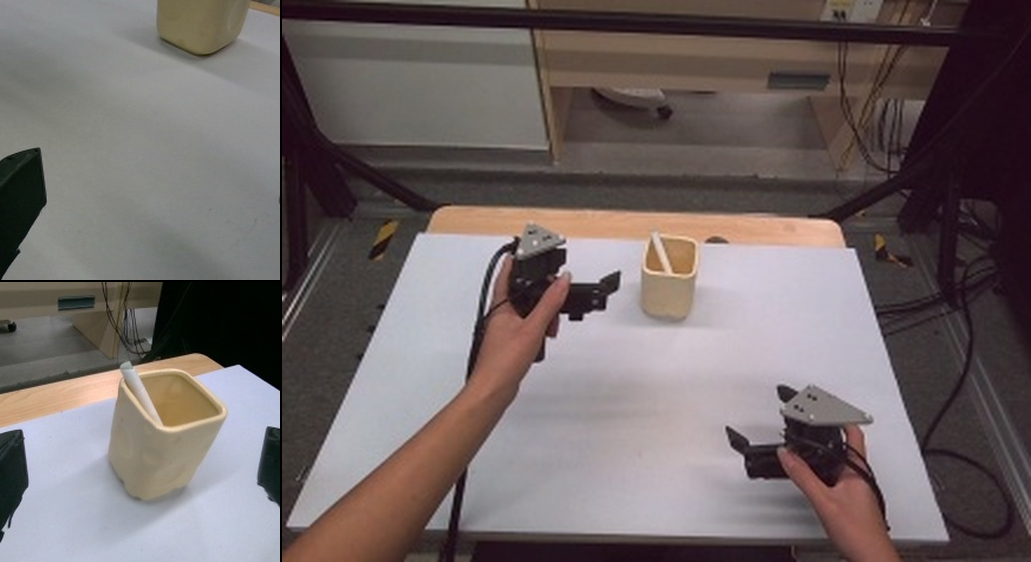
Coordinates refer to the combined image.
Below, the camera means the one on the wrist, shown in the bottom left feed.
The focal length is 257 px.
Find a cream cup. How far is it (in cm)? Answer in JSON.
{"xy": [164, 438], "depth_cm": 20.0}
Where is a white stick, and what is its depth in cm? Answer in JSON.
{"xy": [140, 392], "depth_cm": 23.4}
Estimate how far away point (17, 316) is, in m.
1.27
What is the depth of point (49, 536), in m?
0.23
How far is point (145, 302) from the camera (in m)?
1.59
